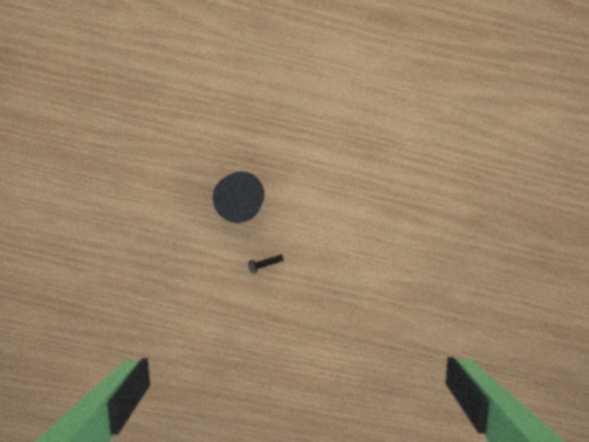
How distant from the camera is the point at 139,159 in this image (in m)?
0.20

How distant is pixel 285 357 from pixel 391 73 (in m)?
0.18

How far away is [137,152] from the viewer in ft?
0.64

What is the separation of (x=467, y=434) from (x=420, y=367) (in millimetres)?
65

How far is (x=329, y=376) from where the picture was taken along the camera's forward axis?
0.23 m

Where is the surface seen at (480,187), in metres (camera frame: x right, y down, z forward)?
(0.108, -0.020, 0.200)

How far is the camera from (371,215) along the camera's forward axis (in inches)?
8.04

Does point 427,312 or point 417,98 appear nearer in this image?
point 417,98

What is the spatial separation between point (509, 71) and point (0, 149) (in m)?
0.28

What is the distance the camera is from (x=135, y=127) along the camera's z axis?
0.19m

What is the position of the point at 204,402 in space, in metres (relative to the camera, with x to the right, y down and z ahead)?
(-0.062, 0.124, 0.235)

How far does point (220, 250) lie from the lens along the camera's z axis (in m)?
0.21

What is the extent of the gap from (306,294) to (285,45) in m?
0.14

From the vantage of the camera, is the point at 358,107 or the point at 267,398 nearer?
the point at 358,107

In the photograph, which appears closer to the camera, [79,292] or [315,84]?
[315,84]

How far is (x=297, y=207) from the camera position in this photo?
0.667 ft

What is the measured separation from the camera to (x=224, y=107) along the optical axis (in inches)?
7.49
